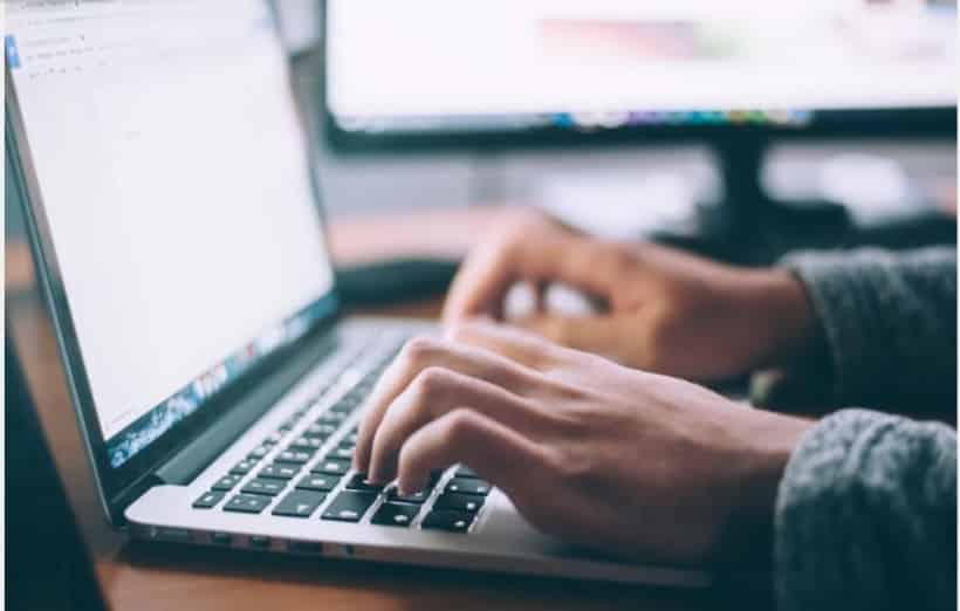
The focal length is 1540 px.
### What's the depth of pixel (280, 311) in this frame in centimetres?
74.4

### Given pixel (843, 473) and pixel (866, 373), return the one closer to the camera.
pixel (843, 473)

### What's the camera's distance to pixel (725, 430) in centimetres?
56.0

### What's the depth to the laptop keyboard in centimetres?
59.3

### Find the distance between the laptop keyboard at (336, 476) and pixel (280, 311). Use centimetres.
16.9

